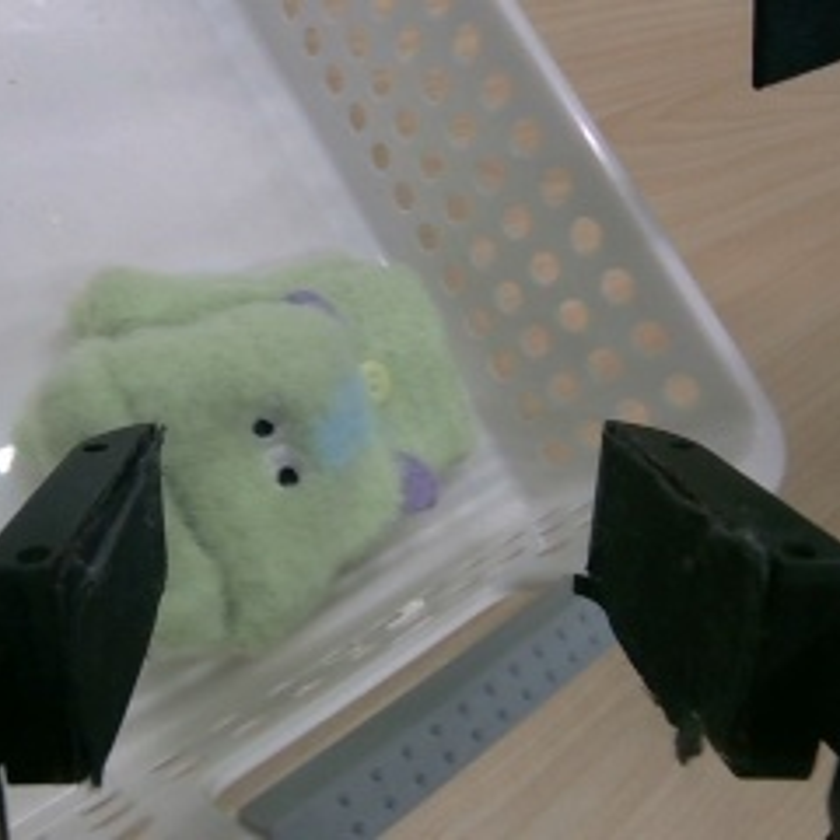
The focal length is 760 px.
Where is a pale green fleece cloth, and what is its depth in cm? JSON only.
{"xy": [288, 372], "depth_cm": 15.2}
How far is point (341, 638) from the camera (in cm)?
19.9
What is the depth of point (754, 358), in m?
0.302
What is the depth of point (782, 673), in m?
0.061
